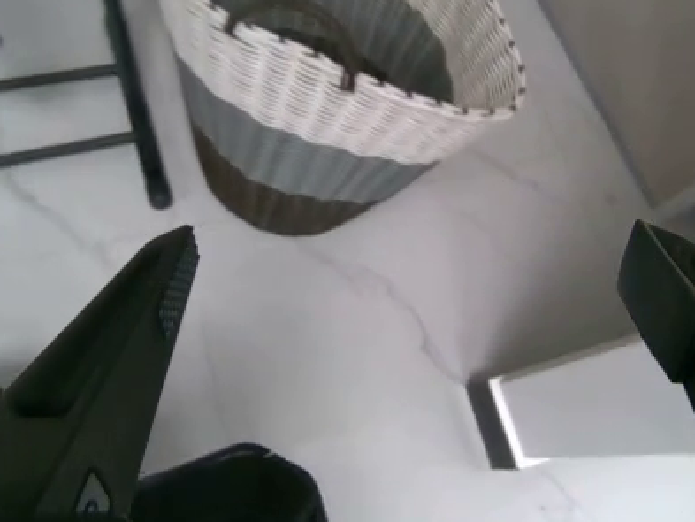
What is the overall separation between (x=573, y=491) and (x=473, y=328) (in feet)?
1.135

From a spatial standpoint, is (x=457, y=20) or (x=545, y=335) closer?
(x=457, y=20)

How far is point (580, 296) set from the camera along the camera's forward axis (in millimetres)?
1155

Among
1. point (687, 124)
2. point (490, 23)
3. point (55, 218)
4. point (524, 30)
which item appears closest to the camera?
point (490, 23)

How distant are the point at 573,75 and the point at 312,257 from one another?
31.26 inches

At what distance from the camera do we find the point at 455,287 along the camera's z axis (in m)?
1.103

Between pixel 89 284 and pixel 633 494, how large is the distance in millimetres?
1056

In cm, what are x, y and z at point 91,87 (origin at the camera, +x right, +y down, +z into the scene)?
(-48.2, -32.7, 108.9)

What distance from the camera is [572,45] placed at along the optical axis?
1347mm

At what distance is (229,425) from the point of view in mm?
938

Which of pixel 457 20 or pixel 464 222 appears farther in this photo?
pixel 464 222

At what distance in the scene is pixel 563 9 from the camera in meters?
1.350

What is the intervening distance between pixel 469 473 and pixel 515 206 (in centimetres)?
54.1

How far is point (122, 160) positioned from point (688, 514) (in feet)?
4.133

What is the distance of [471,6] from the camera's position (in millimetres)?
787

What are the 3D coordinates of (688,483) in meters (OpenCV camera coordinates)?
(0.668, 0.436, 1.095)

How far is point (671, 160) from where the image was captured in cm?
119.9

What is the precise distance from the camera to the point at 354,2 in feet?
3.060

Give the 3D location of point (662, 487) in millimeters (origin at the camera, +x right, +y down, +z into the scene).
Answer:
(606, 435, 1079)

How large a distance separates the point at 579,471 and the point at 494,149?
2.179 ft

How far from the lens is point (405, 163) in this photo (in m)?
0.800

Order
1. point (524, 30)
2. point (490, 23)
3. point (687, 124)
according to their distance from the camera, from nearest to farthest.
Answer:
point (490, 23)
point (687, 124)
point (524, 30)
